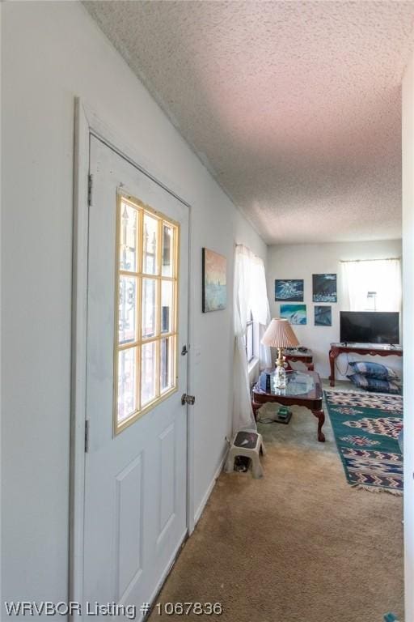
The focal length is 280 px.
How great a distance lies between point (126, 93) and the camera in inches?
44.1

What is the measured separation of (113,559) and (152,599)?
510mm

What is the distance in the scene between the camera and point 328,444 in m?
2.88

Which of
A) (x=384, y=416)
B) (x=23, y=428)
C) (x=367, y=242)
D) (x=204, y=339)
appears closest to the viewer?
(x=23, y=428)

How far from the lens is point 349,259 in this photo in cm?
498

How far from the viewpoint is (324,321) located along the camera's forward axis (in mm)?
5094

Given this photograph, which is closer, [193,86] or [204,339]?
[193,86]

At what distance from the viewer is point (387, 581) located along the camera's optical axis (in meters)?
1.48

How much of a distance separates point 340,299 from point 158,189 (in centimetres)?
450

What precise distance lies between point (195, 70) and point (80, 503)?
1.64 m

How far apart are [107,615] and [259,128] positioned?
2.29 meters

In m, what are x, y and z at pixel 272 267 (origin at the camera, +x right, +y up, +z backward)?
(1.22, 0.81, -5.35)

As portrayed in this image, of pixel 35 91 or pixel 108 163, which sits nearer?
pixel 35 91

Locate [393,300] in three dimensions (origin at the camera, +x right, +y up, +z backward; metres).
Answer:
(3.09, 0.17, -4.71)

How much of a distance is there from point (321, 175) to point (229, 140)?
0.93 m

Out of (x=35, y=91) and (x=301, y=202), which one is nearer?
(x=35, y=91)

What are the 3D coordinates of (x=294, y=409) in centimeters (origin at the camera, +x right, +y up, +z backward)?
(117, -131, -381)

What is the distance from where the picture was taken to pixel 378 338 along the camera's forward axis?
4711 millimetres

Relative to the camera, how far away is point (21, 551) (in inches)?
27.8

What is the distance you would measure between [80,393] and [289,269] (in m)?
4.89

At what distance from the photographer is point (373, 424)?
329cm

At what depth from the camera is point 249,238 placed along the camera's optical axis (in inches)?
146

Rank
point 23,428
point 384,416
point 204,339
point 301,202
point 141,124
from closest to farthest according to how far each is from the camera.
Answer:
point 23,428
point 141,124
point 204,339
point 301,202
point 384,416
